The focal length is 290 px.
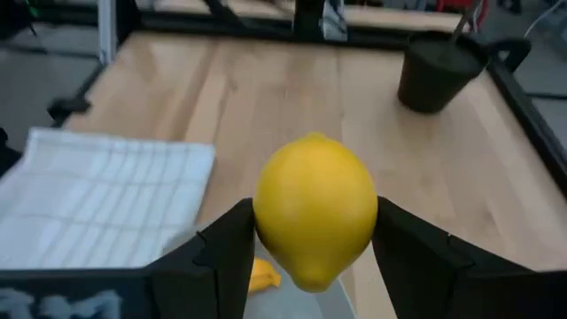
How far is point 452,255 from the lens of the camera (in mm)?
62

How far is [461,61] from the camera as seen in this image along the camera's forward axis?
42.3 centimetres

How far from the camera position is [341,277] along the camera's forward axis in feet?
1.022

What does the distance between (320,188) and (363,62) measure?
1.800 ft

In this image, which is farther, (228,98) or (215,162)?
(228,98)

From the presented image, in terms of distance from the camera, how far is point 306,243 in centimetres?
8.1

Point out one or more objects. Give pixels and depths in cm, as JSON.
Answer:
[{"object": "lemon", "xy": [315, 211], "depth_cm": 8.0}]

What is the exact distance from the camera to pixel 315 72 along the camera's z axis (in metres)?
0.540

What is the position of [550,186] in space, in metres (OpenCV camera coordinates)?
(0.377, 0.035, 0.402)

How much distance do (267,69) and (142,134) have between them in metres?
0.252

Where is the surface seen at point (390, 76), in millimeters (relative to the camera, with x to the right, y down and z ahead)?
(200, -162, 544)

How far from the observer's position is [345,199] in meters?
0.082

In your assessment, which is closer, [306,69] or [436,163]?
[436,163]

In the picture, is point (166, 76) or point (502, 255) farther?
point (166, 76)

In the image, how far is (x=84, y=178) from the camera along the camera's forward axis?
14.02 inches

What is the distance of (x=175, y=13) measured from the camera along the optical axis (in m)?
0.610

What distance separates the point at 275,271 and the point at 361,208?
236 mm

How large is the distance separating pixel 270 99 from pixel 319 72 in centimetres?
12.3
